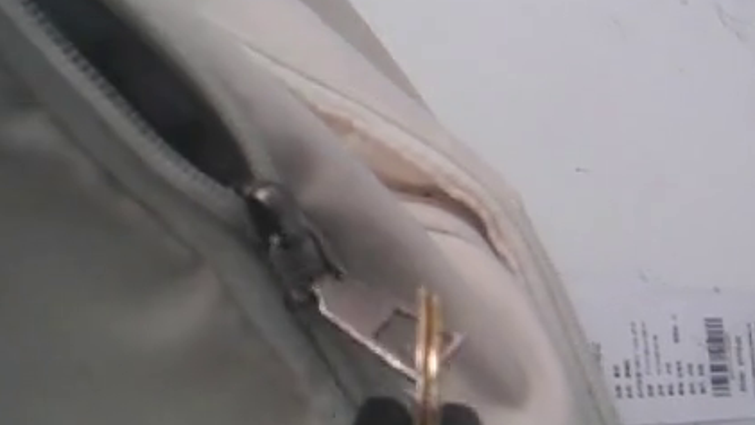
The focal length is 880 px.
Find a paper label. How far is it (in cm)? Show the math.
Position in the image: (691, 355)
Endpoints: (693, 290), (701, 423)
Size in pixels = sqrt((701 - 693)**2 + (423 - 290)**2) = 133 px
Real size ~ 4.9 cm
Depth = focal length * real size / size in pixels = 880 * 4.9 / 133 = 32.4 cm
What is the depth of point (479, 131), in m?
0.324
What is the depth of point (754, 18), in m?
0.364
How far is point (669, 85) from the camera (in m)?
0.349
